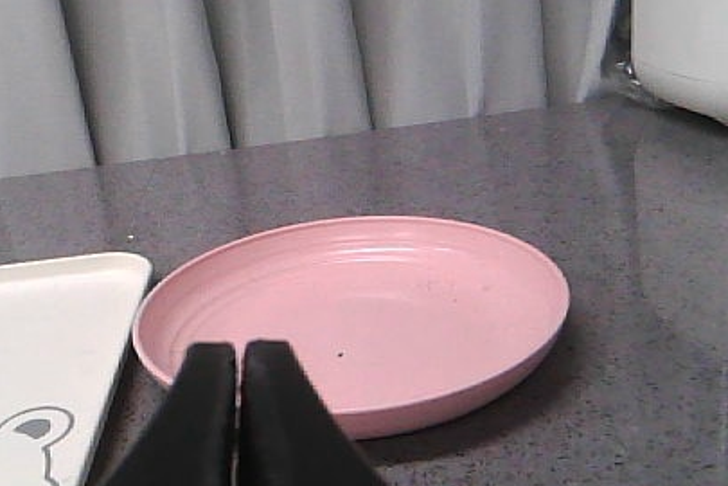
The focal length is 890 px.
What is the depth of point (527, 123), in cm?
76.4
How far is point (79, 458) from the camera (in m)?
0.346
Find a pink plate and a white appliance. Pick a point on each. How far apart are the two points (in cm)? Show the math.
Pink plate: at (414, 319), depth ≈ 43.3 cm
White appliance: at (705, 13), depth ≈ 61.9 cm
Gap across the image ≈ 29.9 cm
Depth gap = 61.9 - 43.3 = 18.6 cm
Total distance = √(gap across the image² + depth gap²) = √(29.9² + 18.6²) = 35.2 cm
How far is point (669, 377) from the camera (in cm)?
37.0
